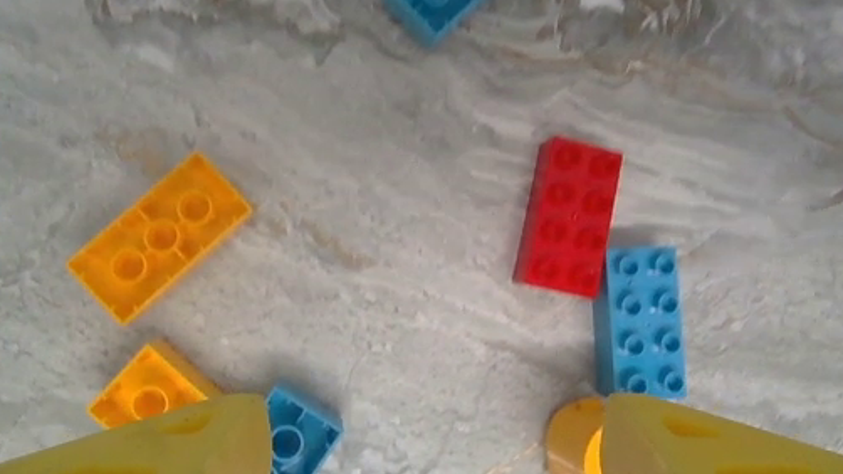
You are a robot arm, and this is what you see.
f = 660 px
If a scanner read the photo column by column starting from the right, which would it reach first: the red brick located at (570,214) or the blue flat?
the red brick
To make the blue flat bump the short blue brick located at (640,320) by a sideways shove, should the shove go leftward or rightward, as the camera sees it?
rightward
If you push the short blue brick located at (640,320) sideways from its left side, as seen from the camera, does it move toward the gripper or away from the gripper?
away from the gripper
